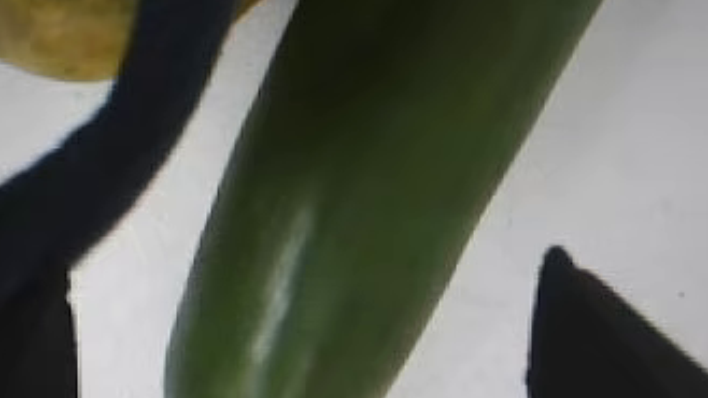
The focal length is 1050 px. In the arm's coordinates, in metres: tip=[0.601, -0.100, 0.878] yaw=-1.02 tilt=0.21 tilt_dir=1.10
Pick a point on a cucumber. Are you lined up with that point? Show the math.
Cucumber: at (457, 57)
Where the gripper would land: (325, 216)
Error right in the picture ≈ 0.020 m
Error up in the picture ≈ 0.025 m
Picture right, in the arm's axes = (cos(yaw), sin(yaw)) = (cos(-1.02), sin(-1.02)) = (0.523, -0.852)
Picture up, in the arm's axes = (-sin(yaw), cos(yaw)) = (0.852, 0.523)
Move = error right × picture right + error up × picture up = 0.020 × (0.523, -0.852) + 0.025 × (0.852, 0.523) = (0.032, -0.004) m
New position = tip + move = (0.601, -0.100) + (0.032, -0.004) = (0.633, -0.104) m
Length of the move = √(0.032² + (-0.004)²) = 0.032 m
Lined up (within 0.02 m)? 0.032 ≥ 0.02, so no
